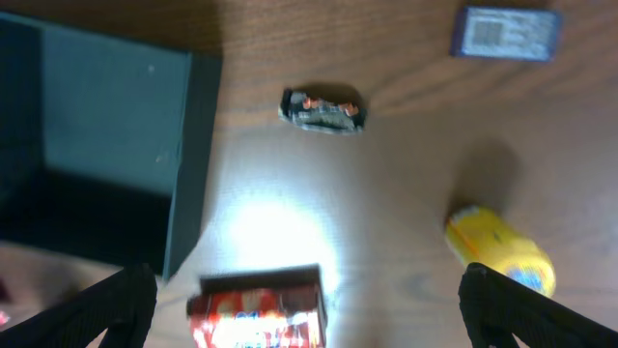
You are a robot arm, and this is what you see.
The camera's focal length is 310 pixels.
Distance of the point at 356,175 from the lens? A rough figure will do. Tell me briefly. The camera sees the point at 356,175 at a depth of 32 centimetres.
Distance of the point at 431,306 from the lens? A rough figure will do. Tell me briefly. The camera sees the point at 431,306 at a depth of 36 centimetres.
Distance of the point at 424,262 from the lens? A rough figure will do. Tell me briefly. The camera sees the point at 424,262 at a depth of 34 centimetres.
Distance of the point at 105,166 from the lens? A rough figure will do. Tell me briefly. The camera sees the point at 105,166 at a depth of 33 centimetres.
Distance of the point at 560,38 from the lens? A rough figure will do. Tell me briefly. The camera sees the point at 560,38 at a depth of 27 centimetres.
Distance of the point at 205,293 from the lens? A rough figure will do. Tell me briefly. The camera sees the point at 205,293 at a depth of 37 centimetres.
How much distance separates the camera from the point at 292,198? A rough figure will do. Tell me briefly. The distance from the camera to the point at 292,198 is 33 centimetres.
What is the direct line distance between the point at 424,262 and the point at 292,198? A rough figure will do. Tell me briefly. From the point at 424,262 to the point at 292,198 it is 16 centimetres.
